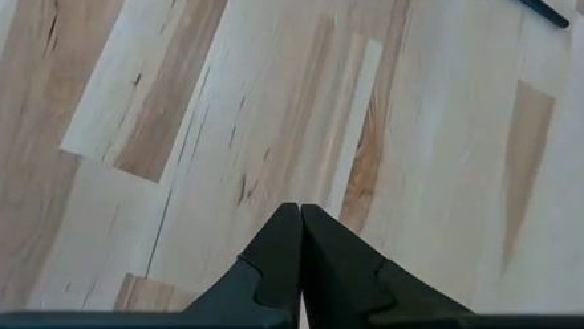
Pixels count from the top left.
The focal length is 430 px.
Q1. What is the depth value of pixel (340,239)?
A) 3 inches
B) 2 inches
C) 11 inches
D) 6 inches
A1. A)

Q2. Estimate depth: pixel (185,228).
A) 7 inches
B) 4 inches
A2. A)

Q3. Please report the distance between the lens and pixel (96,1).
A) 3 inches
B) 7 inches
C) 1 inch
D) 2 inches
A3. B)

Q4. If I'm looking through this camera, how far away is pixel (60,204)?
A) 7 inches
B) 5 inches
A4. A)

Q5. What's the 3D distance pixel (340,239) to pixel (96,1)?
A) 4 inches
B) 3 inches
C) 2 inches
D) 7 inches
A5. D)

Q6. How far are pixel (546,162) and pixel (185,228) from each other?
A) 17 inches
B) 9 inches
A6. B)

